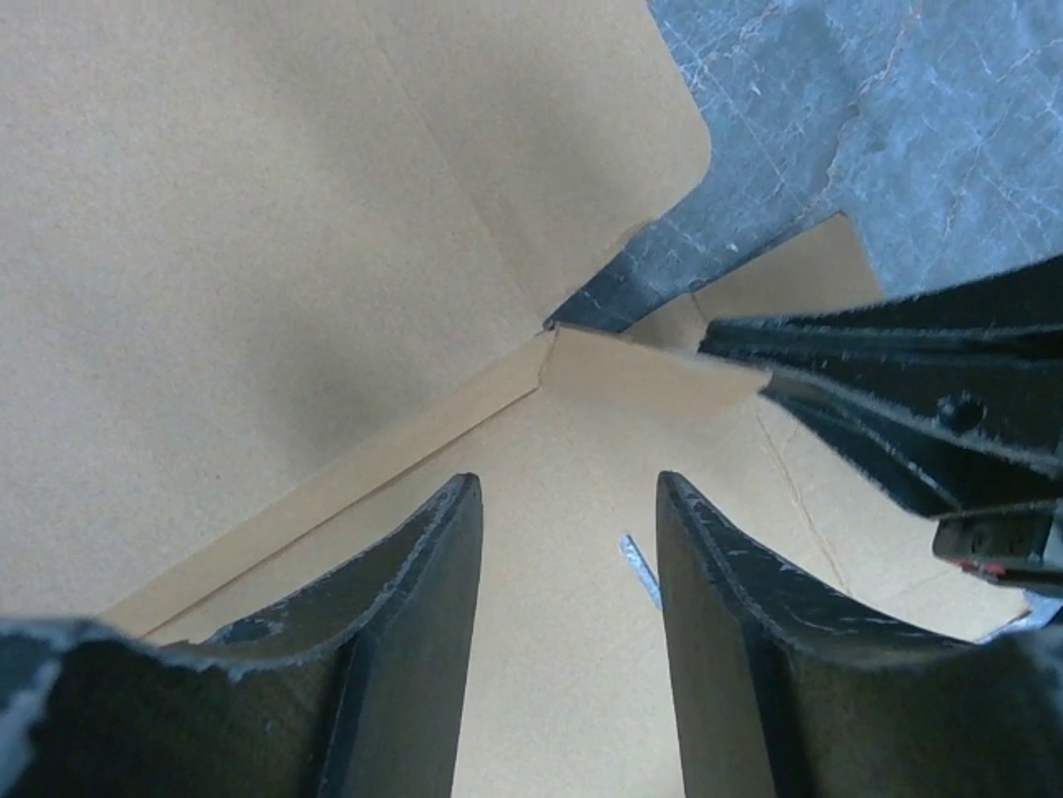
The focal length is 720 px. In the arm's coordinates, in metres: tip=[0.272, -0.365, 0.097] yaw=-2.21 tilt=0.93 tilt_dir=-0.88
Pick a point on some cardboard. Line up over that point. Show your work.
Cardboard: pixel (235, 215)
Spot straight below the gripper: (491, 462)
Error right in the image ≈ -0.066 m
Error up in the image ≈ 0.059 m
Image right, in the arm's axes = (cos(yaw), sin(yaw)) = (cos(-2.21), sin(-2.21)) = (-0.597, -0.803)
Image up, in the arm's axes = (-sin(yaw), cos(yaw)) = (0.803, -0.597)
Move = error right × image right + error up × image up = -0.066 × (-0.597, -0.803) + 0.059 × (0.803, -0.597) = (0.087, 0.018) m
New position = tip + move = (0.272, -0.365) + (0.087, 0.018) = (0.359, -0.347) m
Length of the move = √(0.087² + 0.018²) = 0.089 m
Lined up before the move (within 0.02 m)? 0.089 ≥ 0.02, so no
